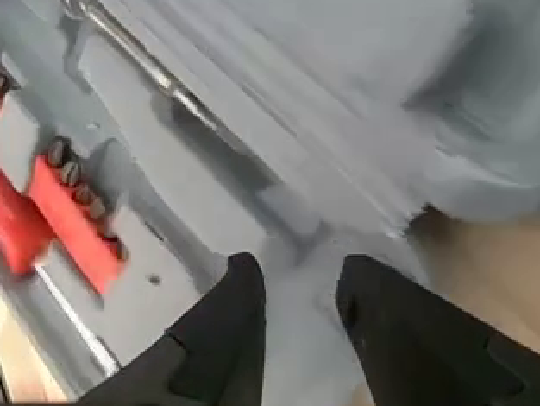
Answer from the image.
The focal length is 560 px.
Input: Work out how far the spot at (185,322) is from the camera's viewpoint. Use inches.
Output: 3.0 in.
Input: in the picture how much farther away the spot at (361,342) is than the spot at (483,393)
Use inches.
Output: 1.7 in.
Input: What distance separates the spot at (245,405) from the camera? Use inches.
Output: 2.9 in.
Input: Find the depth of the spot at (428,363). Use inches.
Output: 2.9 in.
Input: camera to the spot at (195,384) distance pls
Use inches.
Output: 2.4 in.
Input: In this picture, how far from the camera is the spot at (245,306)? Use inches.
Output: 3.3 in.
